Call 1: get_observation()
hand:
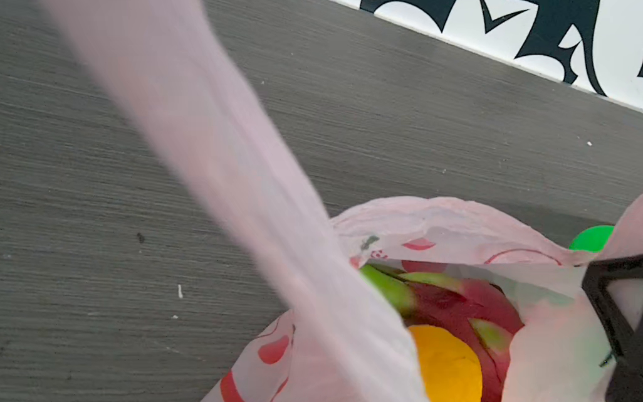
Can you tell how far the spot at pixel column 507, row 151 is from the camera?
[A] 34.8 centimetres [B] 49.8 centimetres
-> B
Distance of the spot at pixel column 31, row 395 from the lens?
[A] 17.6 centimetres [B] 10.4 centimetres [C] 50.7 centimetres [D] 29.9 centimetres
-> D
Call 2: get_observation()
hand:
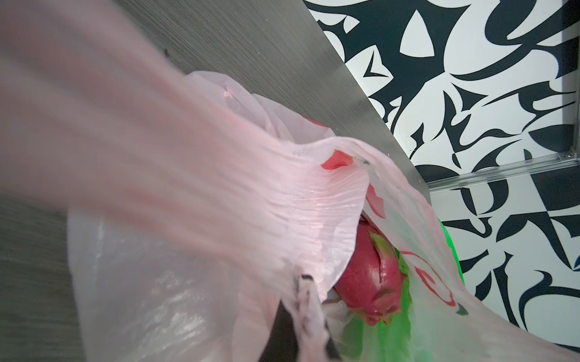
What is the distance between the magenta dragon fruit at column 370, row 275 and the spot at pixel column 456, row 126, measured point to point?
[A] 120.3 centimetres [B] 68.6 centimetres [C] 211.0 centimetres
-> B
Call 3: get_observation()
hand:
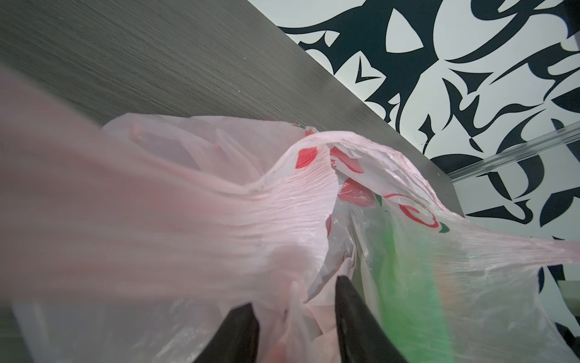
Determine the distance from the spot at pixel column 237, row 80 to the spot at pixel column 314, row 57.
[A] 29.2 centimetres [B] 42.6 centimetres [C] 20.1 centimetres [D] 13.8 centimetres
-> A
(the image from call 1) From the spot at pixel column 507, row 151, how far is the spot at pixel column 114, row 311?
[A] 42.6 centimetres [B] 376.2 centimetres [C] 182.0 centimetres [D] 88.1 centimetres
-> A
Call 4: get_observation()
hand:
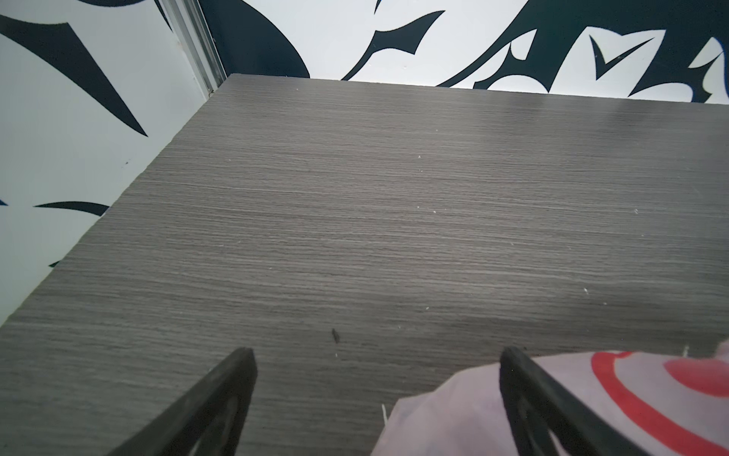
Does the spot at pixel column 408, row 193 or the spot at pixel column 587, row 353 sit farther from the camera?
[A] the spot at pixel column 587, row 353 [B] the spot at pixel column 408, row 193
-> B
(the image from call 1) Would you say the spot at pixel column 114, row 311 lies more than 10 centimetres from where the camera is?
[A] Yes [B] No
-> A
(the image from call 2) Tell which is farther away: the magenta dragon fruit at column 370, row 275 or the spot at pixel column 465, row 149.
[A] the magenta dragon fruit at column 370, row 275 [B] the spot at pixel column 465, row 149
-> B
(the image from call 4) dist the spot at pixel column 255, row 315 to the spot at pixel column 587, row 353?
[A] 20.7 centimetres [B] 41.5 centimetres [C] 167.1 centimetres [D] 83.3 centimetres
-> A
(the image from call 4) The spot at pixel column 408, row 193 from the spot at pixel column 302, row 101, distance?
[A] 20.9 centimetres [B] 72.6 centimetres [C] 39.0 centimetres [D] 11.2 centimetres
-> A
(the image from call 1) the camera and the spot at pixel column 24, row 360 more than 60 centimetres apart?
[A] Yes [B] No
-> B
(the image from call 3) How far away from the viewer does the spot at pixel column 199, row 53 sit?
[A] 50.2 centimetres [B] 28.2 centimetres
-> B
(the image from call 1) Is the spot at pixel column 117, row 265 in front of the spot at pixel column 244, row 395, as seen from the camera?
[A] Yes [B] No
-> B
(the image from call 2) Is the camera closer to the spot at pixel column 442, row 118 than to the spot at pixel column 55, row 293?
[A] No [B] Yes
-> A
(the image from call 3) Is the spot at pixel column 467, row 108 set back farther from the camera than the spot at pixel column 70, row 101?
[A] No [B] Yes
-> B
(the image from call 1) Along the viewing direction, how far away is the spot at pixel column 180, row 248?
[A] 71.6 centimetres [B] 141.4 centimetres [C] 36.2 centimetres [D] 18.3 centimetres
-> C
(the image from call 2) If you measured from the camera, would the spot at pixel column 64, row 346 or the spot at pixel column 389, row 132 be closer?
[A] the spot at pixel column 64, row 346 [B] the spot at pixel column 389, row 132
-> A
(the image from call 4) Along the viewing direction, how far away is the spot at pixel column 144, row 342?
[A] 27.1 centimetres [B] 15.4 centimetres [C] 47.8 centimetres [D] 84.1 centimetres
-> B
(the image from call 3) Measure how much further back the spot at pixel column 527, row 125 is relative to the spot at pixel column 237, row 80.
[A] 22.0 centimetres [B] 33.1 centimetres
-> B
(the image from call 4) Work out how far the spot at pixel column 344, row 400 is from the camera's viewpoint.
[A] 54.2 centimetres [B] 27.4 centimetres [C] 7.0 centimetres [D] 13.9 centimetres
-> D
